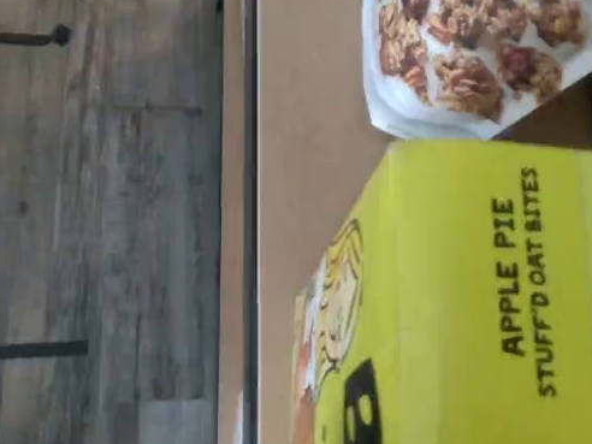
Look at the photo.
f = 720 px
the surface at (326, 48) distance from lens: 31.4 cm.
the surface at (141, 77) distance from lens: 110.1 cm.
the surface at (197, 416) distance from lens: 95.8 cm.
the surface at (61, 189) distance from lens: 103.0 cm.
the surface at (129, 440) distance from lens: 93.8 cm.
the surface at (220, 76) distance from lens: 111.7 cm.
